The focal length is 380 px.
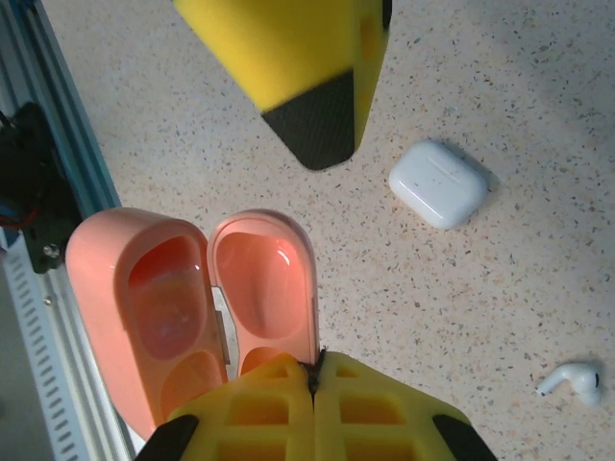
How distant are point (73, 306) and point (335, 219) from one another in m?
0.276

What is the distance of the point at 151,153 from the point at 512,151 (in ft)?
1.013

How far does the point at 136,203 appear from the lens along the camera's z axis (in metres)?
0.356

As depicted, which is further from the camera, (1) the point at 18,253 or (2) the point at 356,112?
(1) the point at 18,253

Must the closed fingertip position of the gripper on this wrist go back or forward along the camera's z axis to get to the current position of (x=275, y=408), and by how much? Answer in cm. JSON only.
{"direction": "back", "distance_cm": 2.3}

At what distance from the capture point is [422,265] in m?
0.257

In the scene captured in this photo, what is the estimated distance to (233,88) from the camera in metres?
0.337

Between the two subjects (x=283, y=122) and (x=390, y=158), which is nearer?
(x=283, y=122)

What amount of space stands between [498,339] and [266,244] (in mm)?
211

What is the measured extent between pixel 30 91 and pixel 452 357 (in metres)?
0.536

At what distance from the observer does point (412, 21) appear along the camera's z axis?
0.937 feet

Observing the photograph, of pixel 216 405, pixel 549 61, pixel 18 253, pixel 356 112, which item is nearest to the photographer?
pixel 216 405

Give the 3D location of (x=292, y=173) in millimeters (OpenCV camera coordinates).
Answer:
(-13, -49, 303)

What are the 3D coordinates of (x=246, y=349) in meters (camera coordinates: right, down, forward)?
(-0.014, 0.025, 0.083)

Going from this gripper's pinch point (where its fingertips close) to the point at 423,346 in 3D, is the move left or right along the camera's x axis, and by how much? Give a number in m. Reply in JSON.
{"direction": "right", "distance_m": 0.074}

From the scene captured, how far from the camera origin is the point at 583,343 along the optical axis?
21.8 centimetres

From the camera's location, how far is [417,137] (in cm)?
27.1

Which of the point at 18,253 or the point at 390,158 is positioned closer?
the point at 390,158

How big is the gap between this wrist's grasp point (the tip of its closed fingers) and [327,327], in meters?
0.184

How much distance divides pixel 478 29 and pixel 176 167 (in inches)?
10.64

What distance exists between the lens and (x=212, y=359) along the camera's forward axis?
0.085 meters

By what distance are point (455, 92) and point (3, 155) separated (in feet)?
1.382

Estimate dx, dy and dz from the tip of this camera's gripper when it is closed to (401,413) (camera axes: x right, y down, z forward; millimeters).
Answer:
(15, -3, -26)

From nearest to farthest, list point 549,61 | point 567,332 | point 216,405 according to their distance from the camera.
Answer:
1. point 216,405
2. point 567,332
3. point 549,61

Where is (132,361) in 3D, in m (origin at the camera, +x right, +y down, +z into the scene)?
(-0.033, 0.024, 0.070)

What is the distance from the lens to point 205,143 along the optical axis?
339 millimetres

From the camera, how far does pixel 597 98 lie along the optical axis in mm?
234
